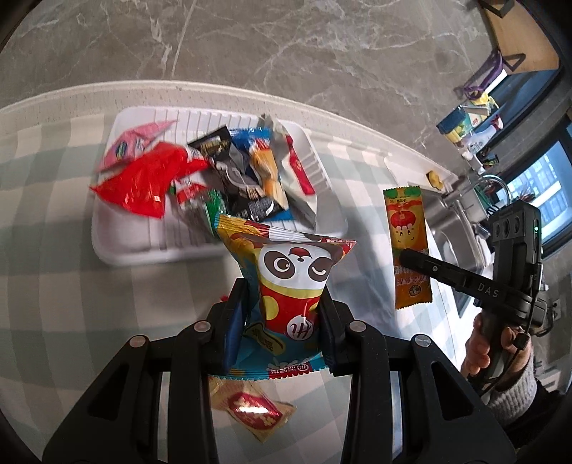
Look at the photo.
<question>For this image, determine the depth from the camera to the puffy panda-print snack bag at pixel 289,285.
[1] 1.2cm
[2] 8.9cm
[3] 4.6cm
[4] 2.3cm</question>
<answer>[2]</answer>
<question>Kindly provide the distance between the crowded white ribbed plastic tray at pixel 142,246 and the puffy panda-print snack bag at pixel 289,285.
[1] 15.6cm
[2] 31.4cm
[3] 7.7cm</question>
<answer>[1]</answer>
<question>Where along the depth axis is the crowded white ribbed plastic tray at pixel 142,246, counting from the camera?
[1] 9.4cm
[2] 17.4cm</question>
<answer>[2]</answer>
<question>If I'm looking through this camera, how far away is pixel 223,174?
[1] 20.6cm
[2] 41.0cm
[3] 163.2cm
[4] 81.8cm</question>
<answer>[1]</answer>
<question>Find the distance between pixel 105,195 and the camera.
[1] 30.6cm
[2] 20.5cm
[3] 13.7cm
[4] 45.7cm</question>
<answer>[3]</answer>
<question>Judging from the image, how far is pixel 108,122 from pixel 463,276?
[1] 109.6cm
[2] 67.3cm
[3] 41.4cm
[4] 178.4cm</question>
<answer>[3]</answer>
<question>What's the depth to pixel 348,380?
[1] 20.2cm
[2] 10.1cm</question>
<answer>[1]</answer>
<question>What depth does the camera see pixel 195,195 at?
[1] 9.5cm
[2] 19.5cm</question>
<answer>[2]</answer>
